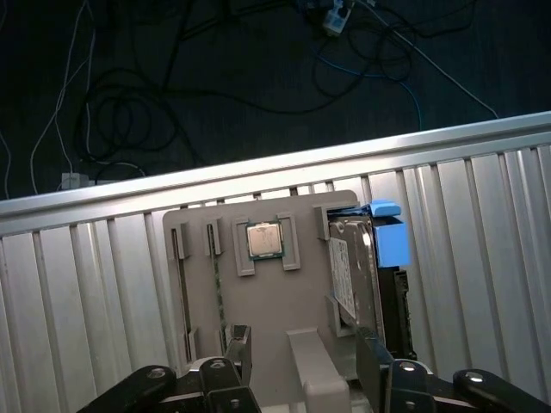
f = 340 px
Distance from the spot at (480,340) to the processor chip at (264,239)?
0.264 m
Assess if the light blue bracket at (392,239) is at a larger distance from the camera than the spot at (318,261). Answer yes or no.
no
Could you check which is nearer to the camera, the processor chip at (264,239) or the disk at (354,275)?
the disk
Please tell me the depth of the grey holder tray at (284,300) as seen from the camera.
0.358 m
Is the spot at (193,187) at less than 0.2 m from the camera? Answer yes or no.
no
